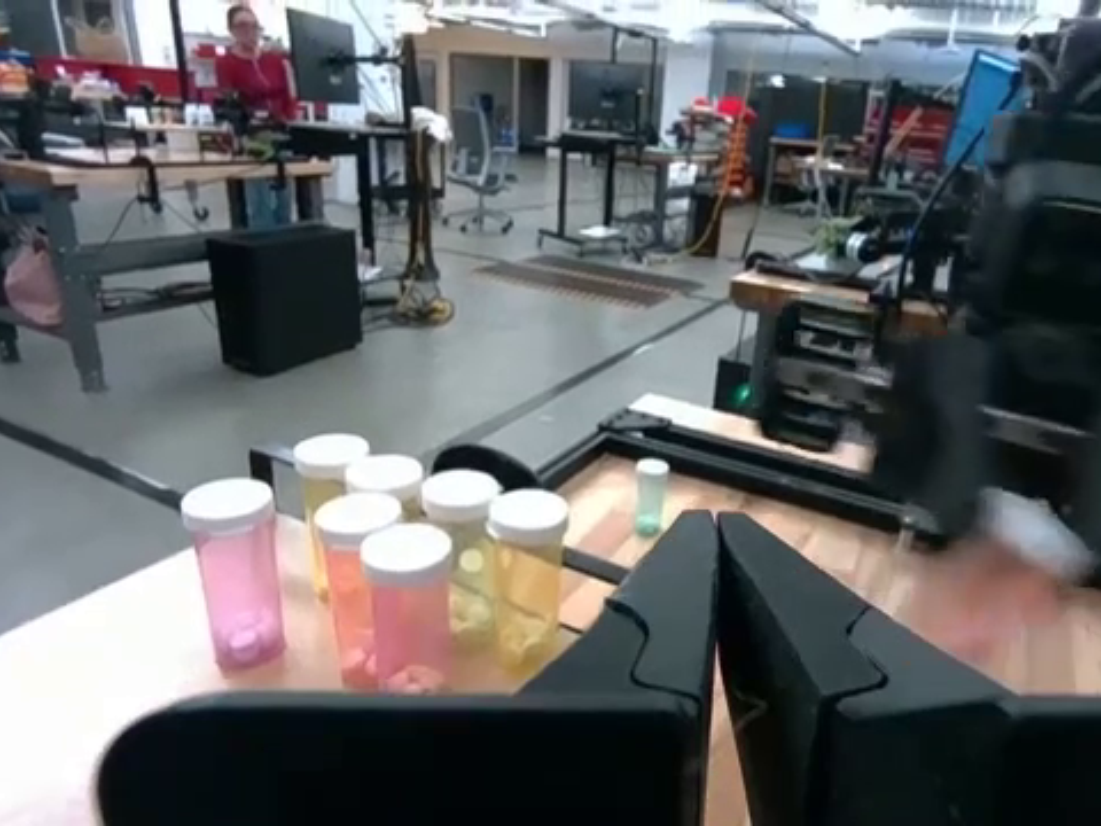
The white cap seen at (x=407, y=551) has a width of 25 mm.
